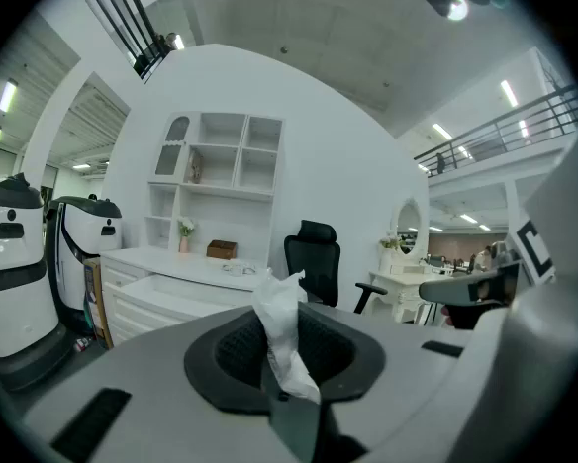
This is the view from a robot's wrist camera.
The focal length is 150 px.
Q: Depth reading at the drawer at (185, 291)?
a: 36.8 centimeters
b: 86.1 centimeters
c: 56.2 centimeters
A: c: 56.2 centimeters
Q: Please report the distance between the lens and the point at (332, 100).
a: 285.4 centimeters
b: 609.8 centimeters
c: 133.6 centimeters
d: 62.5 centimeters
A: c: 133.6 centimeters
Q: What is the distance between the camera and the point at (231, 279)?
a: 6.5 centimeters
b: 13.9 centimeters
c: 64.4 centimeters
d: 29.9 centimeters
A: c: 64.4 centimeters
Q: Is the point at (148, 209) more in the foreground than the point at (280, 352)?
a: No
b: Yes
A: a: No
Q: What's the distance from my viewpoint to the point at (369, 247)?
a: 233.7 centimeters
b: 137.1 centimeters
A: b: 137.1 centimeters
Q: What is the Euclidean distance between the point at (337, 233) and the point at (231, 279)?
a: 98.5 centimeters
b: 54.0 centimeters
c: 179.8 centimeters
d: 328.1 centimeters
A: a: 98.5 centimeters
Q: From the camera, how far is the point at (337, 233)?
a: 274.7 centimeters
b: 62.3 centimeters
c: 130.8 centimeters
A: c: 130.8 centimeters
